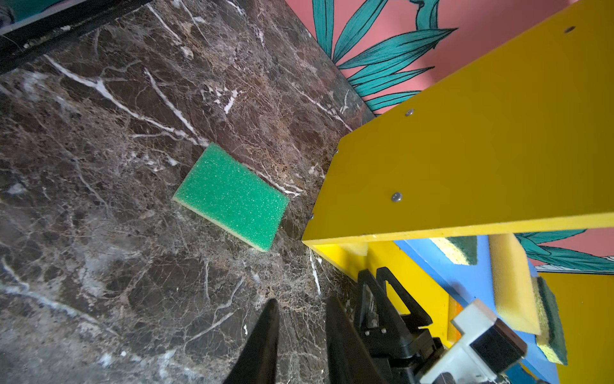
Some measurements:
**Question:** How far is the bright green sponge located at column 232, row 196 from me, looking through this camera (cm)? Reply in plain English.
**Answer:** The range from the camera to the bright green sponge located at column 232, row 196 is 23.9 cm.

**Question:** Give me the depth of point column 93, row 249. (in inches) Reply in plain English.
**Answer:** Along the camera's viewing axis, point column 93, row 249 is 7.0 in out.

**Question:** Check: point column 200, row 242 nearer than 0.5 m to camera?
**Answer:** yes

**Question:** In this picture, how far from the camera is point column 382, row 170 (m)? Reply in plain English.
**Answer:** From where the picture was taken, point column 382, row 170 is about 0.255 m away.

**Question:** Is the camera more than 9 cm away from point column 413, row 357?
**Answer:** yes

